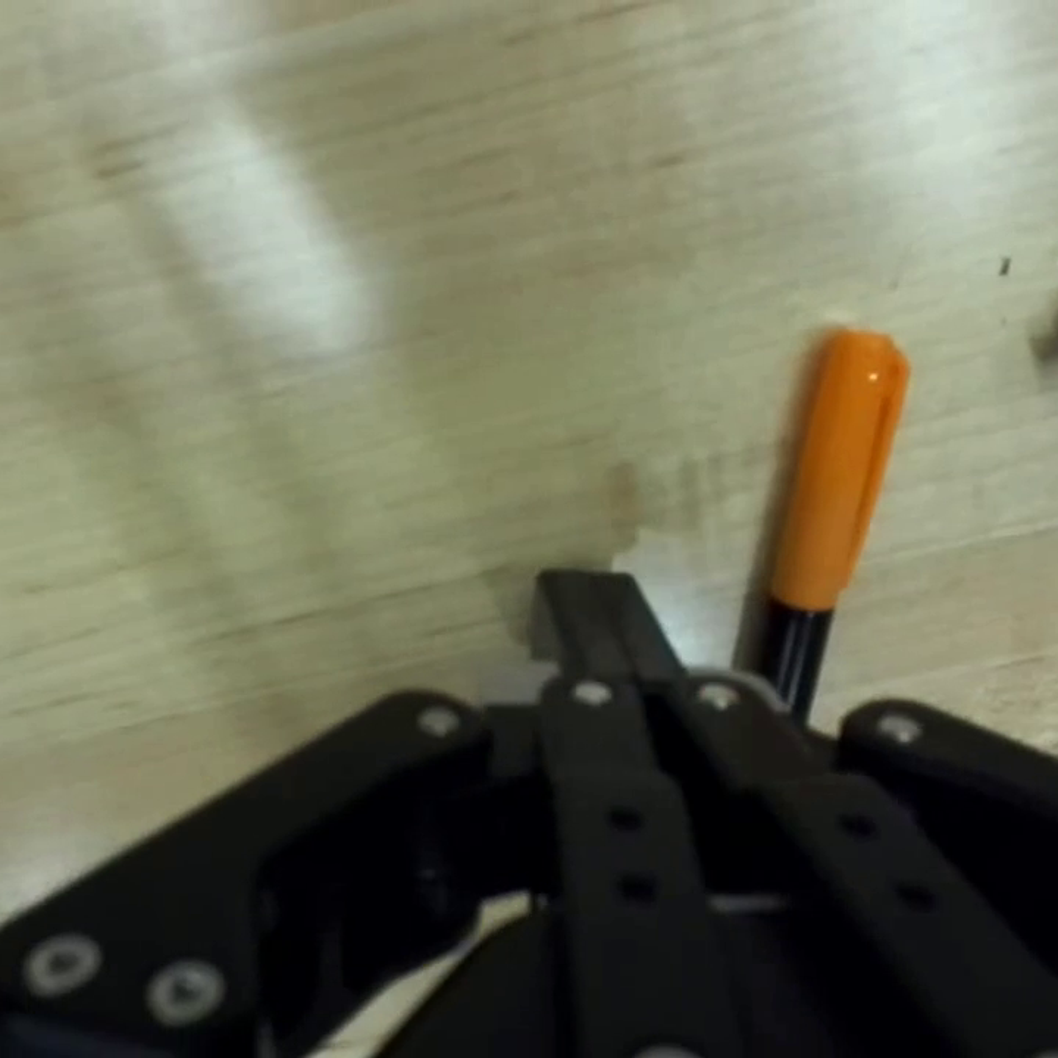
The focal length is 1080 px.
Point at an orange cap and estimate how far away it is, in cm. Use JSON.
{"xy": [866, 369], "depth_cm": 15.3}
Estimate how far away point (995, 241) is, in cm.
15.3
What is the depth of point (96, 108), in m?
0.147
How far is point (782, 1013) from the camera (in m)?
0.082
